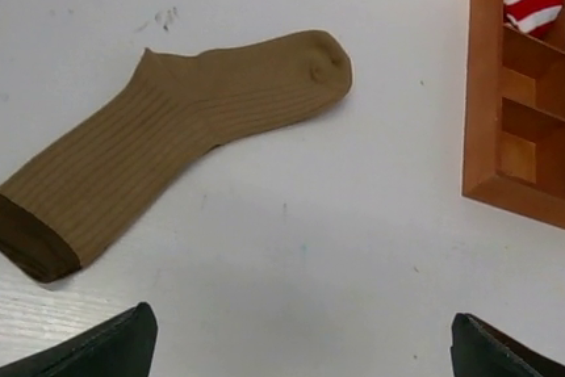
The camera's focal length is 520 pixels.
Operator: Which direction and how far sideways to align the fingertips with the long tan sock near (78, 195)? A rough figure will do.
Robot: 16 cm to the left
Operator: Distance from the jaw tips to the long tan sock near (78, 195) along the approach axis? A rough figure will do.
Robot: about 17 cm
